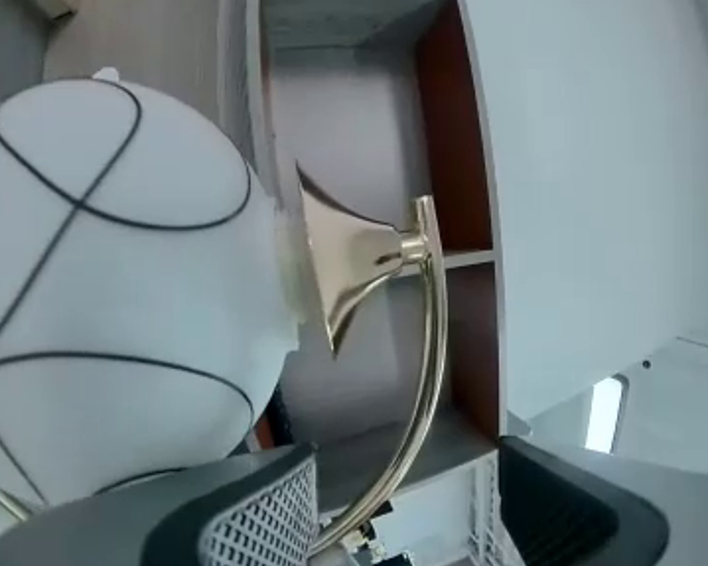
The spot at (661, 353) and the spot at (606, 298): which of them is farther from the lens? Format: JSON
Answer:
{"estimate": "spot at (661, 353)"}
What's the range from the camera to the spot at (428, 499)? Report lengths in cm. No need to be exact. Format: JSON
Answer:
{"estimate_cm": 353}
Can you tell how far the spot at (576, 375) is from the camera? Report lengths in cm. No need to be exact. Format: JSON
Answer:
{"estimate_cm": 53}
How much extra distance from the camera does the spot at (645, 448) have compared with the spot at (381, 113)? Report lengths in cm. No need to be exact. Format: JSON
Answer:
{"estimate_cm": 95}
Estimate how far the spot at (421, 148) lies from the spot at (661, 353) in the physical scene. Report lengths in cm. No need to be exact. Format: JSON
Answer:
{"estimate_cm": 213}
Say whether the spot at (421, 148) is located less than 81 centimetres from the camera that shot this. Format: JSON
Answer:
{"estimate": true}
